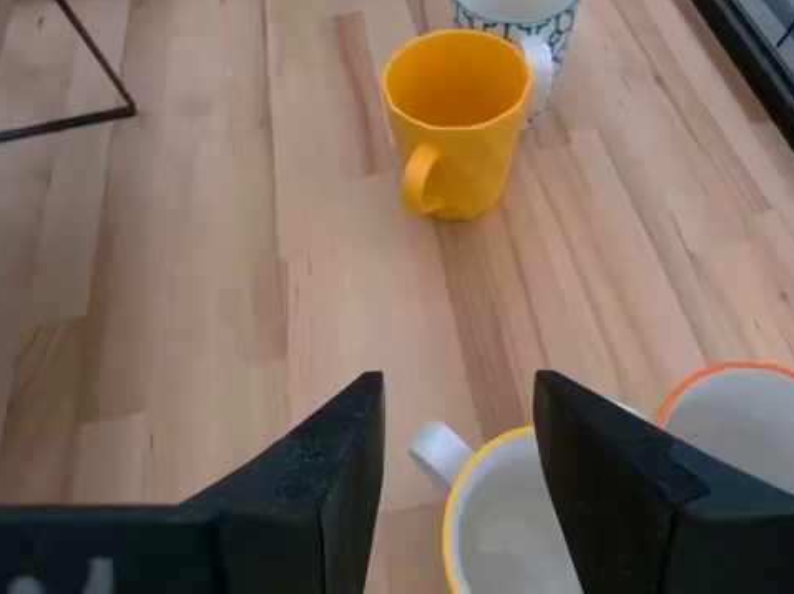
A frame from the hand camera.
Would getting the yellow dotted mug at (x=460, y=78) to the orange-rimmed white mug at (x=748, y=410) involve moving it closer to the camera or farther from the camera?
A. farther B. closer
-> B.
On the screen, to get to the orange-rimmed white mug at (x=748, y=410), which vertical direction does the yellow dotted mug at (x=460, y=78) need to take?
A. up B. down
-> B.
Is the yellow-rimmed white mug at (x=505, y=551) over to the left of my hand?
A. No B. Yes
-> A.
